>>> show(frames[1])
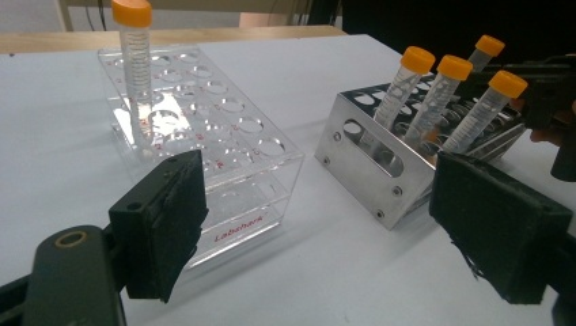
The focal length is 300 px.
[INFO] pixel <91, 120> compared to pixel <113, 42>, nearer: pixel <91, 120>
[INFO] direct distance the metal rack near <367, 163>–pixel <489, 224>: 17.1 cm
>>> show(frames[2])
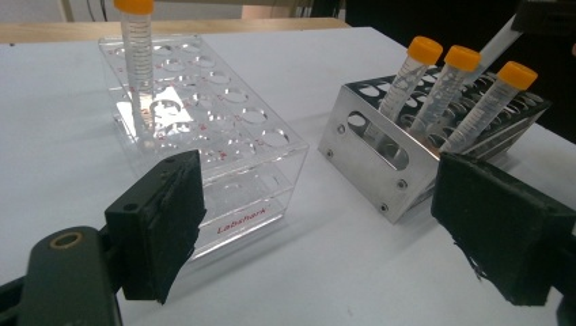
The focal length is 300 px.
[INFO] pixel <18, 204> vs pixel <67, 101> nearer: pixel <18, 204>
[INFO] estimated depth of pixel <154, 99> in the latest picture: 18.0 cm
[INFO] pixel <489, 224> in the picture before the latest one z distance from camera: 7.5 cm
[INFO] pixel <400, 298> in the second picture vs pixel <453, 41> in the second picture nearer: pixel <400, 298> in the second picture
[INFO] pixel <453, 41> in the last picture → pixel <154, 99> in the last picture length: 118.2 cm
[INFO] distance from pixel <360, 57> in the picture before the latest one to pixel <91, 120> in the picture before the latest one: 43.6 cm
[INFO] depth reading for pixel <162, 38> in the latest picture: 23.7 cm
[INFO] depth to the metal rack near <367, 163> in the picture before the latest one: 24.5 cm
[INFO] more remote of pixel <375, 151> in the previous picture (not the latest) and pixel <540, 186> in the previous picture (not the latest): pixel <540, 186> in the previous picture (not the latest)
